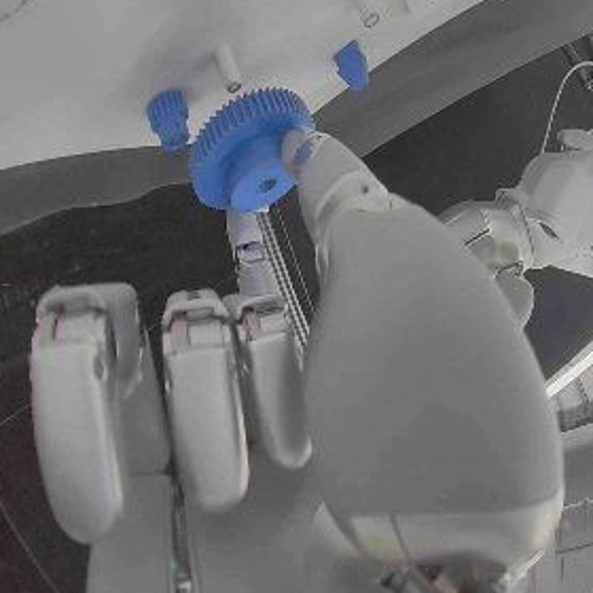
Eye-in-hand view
<question>So how far away from us is the point at column 439, row 51 in this picture? [inches] Round it. Number only.</question>
<answer>9</answer>
<question>Camera distance of the point at column 189, row 234? [inches] Round it. Number only.</question>
<answer>28</answer>
<question>the point at column 140, row 9 further from lens than the point at column 361, row 104
Answer yes or no.</question>
<answer>No.</answer>
<question>Where along the depth axis is the point at column 170, row 240, counting from the camera? [inches] Round it. Number only.</question>
<answer>27</answer>
<question>Work out how far the point at column 134, row 257 is from the camera's viewpoint. [inches] Round it. Number only.</question>
<answer>24</answer>
<question>depth from camera for the point at column 117, row 276
[inches] Round it. Number only.</question>
<answer>23</answer>
